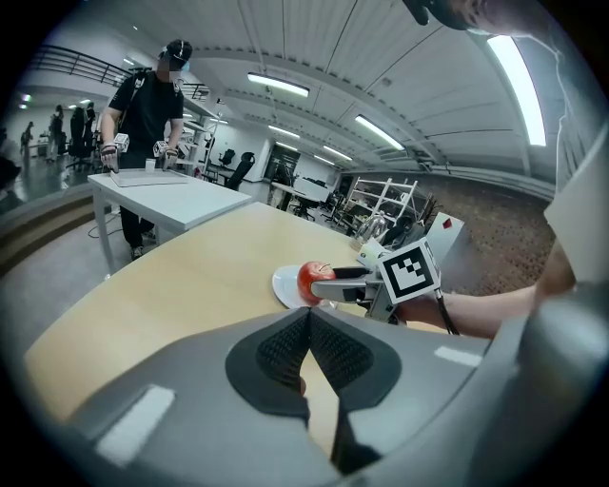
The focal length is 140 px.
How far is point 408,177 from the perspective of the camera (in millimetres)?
3363

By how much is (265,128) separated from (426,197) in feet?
18.282

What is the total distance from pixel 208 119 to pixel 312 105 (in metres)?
2.662

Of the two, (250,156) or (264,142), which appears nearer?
(250,156)

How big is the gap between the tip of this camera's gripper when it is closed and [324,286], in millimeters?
116

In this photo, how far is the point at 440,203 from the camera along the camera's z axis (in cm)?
240.4

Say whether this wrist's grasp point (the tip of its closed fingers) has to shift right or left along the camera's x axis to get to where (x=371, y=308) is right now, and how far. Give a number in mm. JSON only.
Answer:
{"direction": "right", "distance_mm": 84}

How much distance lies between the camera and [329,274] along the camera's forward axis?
264 millimetres

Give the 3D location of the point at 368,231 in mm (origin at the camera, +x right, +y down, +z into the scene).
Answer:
(306, -39, 687)

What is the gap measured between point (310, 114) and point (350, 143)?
5.195 ft

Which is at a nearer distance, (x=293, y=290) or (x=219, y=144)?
(x=293, y=290)

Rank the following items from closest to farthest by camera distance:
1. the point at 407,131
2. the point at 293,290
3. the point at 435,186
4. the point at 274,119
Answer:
the point at 293,290
the point at 407,131
the point at 435,186
the point at 274,119

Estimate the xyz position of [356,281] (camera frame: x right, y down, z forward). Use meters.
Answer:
(0.075, 0.064, 0.211)

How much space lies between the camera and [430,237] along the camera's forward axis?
1.996 meters

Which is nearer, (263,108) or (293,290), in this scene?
(293,290)

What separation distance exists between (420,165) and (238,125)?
6.043 m

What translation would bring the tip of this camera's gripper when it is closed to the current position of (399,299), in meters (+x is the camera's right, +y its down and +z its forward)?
(0.108, 0.022, 0.047)

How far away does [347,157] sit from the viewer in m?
4.638

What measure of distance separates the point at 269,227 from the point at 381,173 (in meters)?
5.353

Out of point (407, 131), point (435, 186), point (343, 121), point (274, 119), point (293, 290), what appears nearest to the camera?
point (293, 290)

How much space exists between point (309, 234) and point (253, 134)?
18.982 ft

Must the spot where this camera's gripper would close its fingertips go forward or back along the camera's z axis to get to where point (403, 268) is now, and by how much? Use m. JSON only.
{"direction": "forward", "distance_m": 0.049}

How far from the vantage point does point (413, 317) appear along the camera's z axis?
0.591 ft

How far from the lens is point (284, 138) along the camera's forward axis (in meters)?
4.489

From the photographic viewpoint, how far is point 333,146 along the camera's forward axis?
15.008ft

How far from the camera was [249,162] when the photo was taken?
1.804 m

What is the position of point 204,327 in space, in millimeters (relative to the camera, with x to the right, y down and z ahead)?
(-140, 120, 153)
